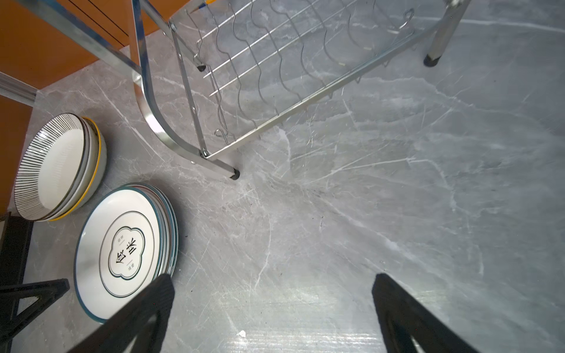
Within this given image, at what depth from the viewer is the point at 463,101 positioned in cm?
24.3

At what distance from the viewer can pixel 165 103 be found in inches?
16.05

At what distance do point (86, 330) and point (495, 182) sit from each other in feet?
2.061

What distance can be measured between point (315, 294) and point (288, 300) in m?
0.035

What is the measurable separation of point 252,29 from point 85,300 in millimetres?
511

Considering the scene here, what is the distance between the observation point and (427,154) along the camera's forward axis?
242mm

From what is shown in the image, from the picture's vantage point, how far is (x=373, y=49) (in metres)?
0.295

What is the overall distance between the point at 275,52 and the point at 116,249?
408mm

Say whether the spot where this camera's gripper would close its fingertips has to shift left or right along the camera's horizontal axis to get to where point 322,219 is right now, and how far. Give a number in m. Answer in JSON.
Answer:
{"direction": "right", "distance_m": 0.061}

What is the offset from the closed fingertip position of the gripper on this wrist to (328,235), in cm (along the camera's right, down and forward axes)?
(6.6, 2.5, 16.0)

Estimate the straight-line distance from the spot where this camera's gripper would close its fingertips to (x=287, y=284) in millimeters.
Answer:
183

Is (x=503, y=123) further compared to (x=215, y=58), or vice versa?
(x=215, y=58)

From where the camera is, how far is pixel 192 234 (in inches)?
12.51

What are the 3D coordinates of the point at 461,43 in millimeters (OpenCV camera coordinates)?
(243, -157, 259)

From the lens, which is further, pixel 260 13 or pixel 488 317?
pixel 260 13

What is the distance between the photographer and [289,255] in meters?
0.265

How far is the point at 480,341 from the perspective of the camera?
0.192 metres

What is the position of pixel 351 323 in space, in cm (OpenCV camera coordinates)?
(8.6, 16.1, 22.6)

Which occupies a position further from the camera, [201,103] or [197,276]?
[201,103]

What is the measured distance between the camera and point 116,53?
0.181m

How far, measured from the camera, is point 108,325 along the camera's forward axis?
0.216 feet

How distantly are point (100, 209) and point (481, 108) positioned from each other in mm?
571

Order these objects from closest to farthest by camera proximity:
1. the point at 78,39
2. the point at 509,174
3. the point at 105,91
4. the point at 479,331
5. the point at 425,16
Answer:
1. the point at 78,39
2. the point at 479,331
3. the point at 509,174
4. the point at 425,16
5. the point at 105,91

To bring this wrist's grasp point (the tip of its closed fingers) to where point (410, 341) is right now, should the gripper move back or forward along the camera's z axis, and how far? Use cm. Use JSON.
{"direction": "back", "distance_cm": 1.7}

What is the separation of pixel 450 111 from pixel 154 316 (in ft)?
1.106

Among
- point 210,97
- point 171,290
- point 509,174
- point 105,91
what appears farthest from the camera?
point 105,91

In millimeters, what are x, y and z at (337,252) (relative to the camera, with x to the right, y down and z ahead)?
(76, 93, 248)
